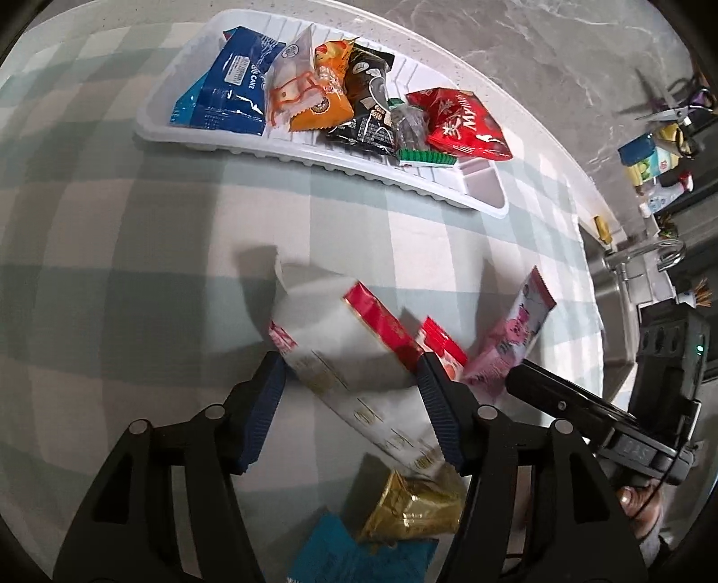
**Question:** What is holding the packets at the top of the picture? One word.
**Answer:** Tray

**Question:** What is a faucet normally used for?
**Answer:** It is used to turn a flow of water on and off.

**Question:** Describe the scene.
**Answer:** A black gripper is over a table with a checked cloth, next to a pale packet with red markings. More small, colourful packets lie on the cloth and in a white plastic tray at the top. A sink and a grey floor are visible to the right and top right.

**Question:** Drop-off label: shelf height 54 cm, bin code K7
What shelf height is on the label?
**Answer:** 54 cm

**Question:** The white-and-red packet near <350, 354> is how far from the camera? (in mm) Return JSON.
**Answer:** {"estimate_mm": 127}

